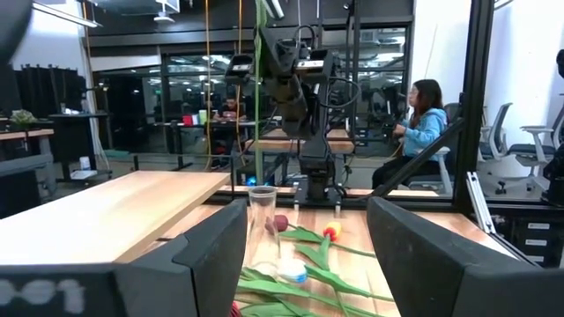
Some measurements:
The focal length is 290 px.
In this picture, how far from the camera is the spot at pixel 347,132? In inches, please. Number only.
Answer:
91.1
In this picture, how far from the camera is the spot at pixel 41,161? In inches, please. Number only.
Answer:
116.8
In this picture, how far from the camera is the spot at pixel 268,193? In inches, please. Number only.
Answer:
17.9
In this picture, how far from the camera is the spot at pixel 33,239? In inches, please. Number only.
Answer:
11.2
